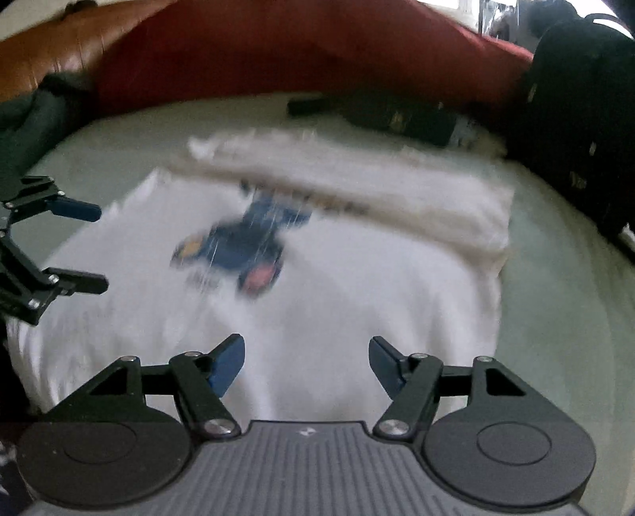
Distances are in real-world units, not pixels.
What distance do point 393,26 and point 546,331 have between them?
2.275 ft

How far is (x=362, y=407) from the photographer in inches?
6.19

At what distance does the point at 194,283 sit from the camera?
0.736ft

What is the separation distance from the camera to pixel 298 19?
54.3 centimetres

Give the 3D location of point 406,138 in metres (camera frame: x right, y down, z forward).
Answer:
(0.179, -0.243, 0.473)

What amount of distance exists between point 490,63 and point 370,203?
57.2 cm

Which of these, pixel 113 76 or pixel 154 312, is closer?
pixel 154 312

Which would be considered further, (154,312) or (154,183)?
(154,183)

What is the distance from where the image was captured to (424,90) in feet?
1.878

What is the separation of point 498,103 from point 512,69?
10.5 centimetres

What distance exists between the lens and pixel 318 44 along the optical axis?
0.583 metres

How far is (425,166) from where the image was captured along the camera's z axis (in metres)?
0.360

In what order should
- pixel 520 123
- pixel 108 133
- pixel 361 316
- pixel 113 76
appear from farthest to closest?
pixel 113 76 > pixel 108 133 > pixel 520 123 > pixel 361 316

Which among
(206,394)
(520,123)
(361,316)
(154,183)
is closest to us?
(206,394)

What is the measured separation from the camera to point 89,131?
659 mm

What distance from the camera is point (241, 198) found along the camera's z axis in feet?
1.013

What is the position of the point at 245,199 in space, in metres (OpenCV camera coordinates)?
(-0.066, -0.080, 0.309)

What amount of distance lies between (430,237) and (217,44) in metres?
0.791

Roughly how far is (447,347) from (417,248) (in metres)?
0.099

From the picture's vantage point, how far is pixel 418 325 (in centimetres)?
19.2

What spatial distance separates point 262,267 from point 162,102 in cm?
85.3

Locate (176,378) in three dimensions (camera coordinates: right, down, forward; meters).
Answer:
(-0.038, 0.031, 0.077)

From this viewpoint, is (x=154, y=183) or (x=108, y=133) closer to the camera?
(x=154, y=183)
